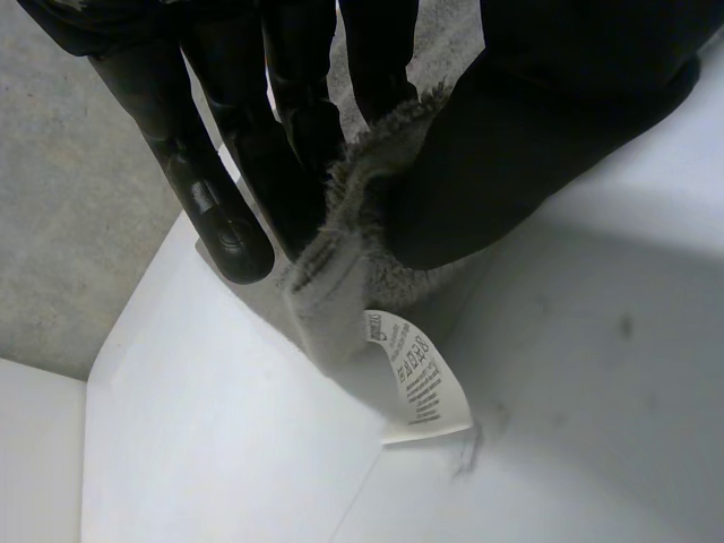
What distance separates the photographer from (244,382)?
30.2cm

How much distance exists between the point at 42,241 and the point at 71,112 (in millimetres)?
161

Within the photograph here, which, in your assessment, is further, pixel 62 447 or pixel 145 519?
pixel 62 447

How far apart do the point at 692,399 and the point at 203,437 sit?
11.41 inches

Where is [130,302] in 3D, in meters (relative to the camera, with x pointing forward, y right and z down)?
(0.589, -0.310, 0.036)

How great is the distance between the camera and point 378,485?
17.8cm

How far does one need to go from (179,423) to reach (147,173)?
37.0 cm

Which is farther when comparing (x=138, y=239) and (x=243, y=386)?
(x=138, y=239)

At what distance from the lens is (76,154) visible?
53.6 centimetres

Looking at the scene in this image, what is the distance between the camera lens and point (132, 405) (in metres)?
0.43

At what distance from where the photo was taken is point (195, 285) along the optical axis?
1.491 feet

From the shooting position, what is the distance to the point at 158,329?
0.47m

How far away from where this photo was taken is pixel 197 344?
0.39 m

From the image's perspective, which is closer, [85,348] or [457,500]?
[457,500]

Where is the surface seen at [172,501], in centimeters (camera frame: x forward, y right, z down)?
(30.0, -13.0, 15.4)

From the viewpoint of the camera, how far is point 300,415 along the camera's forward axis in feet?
0.79

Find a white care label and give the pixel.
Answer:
(417,386)

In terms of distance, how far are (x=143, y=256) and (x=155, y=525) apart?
1.291 feet
